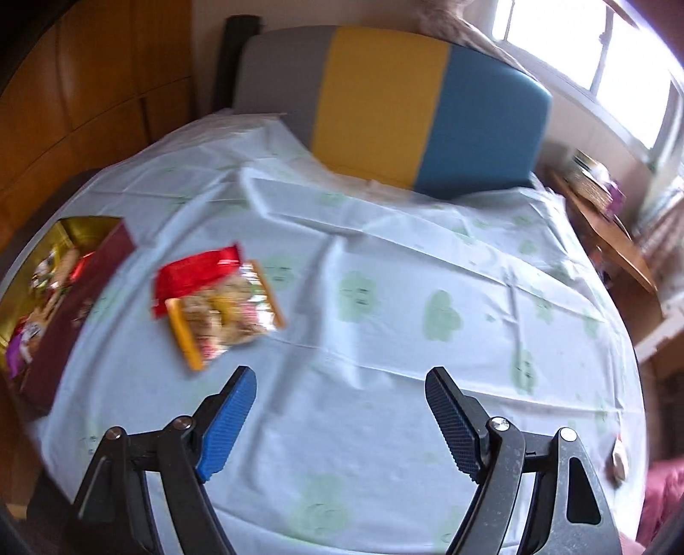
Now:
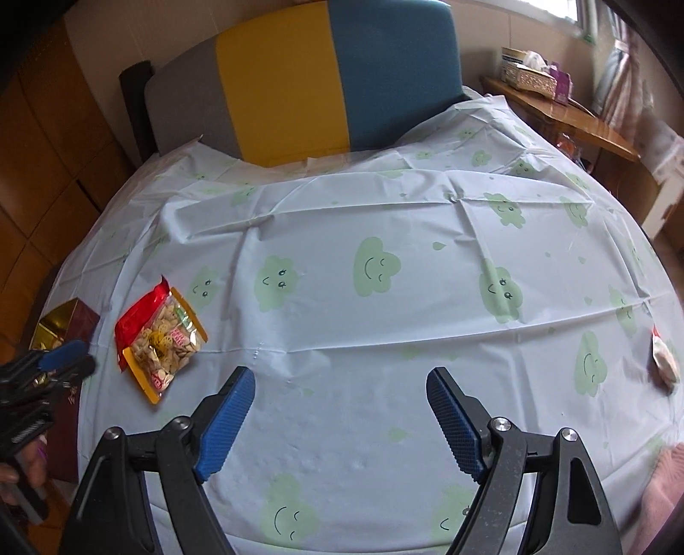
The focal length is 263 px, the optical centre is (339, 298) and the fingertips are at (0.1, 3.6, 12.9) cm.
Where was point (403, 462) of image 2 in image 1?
[428, 481]
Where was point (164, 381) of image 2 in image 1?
[215, 350]
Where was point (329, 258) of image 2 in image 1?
[406, 295]
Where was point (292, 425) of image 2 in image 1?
[347, 430]
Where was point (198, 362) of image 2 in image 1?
[260, 344]
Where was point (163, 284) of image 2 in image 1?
[233, 250]
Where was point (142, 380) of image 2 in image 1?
[186, 340]
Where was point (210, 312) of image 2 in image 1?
[282, 299]
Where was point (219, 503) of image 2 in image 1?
[252, 492]
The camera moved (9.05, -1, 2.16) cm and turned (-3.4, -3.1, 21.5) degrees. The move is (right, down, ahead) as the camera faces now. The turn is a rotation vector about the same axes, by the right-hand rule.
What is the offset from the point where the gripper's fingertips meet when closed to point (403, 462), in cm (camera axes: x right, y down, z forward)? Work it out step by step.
Match in image 1: (428, 481)
Lens distortion: too large to triangulate
Depth by eye ≈ 15.3 cm
Right of the camera ≈ 4.4 cm
Down from the camera ≈ 11.4 cm
Offset = (right, down, depth) − fingertips = (4.4, 11.4, 15.3) − (0.1, 3.6, 12.9) = (4.3, 7.8, 2.4) cm
If I closed now, would that point be between the fingertips? no
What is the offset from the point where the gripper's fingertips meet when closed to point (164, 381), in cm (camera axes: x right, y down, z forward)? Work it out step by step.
Match in image 1: (215, 350)
Lens distortion: too large to triangulate
Depth by eye ≈ 20.1 cm
Right of the camera ≈ -16.7 cm
Down from the camera ≈ 7.9 cm
Offset = (right, down, depth) − fingertips = (-16.7, 7.9, 20.1) − (0.1, 3.6, 12.9) = (-16.8, 4.3, 7.2) cm
If I closed now, would that point be between the fingertips? no
